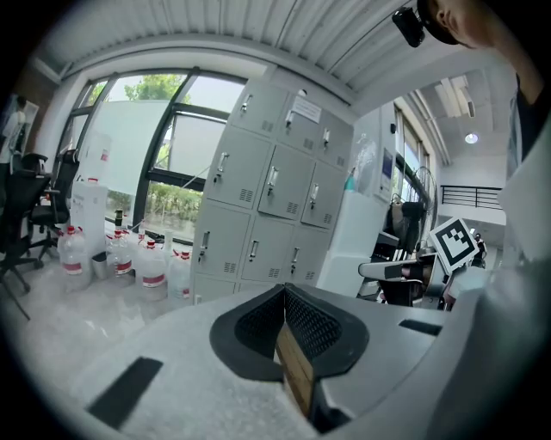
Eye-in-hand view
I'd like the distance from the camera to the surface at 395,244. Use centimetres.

138.6

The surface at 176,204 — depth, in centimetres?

124.4

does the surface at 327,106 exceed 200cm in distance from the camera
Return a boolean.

false

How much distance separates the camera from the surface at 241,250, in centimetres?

75.4

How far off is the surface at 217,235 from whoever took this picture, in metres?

0.699

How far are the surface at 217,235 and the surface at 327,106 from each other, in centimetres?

184.9

